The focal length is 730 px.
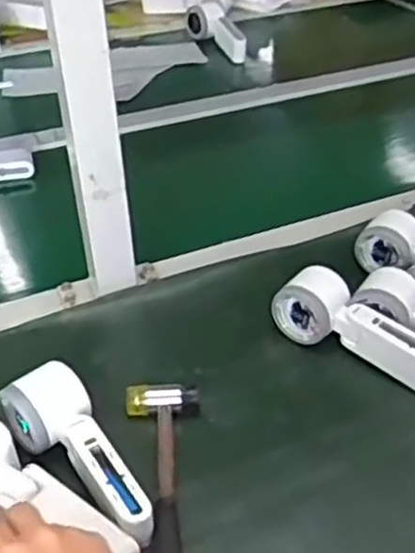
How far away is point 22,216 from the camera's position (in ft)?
3.150

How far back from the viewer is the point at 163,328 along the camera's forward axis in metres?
0.706

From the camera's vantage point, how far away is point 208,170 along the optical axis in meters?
2.358

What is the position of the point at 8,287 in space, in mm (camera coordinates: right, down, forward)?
(-260, 15, 971)

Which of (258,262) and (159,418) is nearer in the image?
(159,418)

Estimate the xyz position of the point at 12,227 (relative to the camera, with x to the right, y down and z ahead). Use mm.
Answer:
(-252, -63, 958)

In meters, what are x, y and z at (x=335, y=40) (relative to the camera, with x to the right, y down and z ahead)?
(0.275, -0.508, 1.567)

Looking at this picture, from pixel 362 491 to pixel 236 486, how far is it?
0.097m

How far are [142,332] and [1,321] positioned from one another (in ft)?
0.475

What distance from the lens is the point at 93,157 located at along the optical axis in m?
0.637

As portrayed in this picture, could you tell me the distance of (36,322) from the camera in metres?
0.714

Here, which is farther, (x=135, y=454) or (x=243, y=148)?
(x=243, y=148)

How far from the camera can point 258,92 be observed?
135.0 cm

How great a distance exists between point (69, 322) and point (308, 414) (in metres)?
0.249

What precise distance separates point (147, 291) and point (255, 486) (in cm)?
25.5

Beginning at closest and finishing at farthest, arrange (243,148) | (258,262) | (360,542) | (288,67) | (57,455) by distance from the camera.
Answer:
(360,542) < (57,455) < (258,262) < (288,67) < (243,148)

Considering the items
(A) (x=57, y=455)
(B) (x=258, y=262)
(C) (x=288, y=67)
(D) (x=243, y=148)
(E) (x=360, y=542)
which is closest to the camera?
(E) (x=360, y=542)

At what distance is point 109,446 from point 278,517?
0.442 feet

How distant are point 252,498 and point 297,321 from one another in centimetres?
18.6

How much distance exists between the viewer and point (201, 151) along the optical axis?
230.2 cm

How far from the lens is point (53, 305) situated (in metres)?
0.741

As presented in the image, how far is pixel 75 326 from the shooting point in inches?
27.68

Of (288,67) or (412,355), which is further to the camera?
(288,67)
